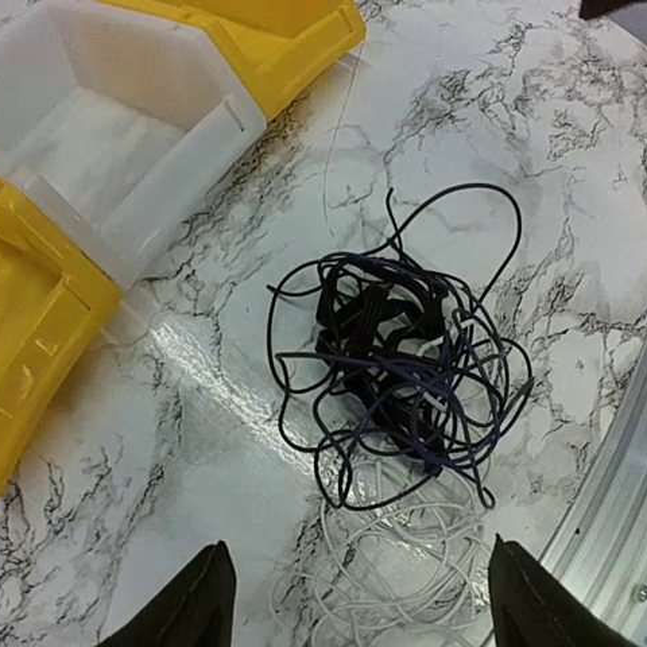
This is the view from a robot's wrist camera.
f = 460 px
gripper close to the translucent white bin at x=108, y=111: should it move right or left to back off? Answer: right
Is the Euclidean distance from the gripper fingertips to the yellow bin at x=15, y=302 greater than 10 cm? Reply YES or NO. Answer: YES
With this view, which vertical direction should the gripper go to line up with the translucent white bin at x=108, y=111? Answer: up
